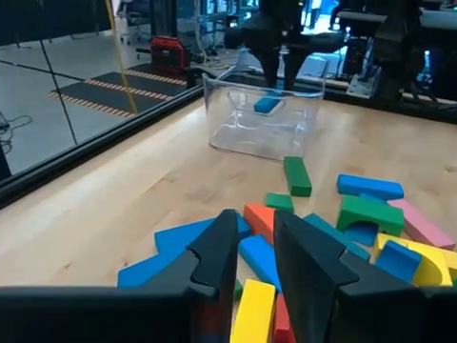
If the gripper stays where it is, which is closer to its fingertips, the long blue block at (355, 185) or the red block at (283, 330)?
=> The red block
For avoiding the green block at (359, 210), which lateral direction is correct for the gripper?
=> Left
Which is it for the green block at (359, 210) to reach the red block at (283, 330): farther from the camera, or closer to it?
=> Closer
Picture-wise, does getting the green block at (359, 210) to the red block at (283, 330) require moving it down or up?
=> Down
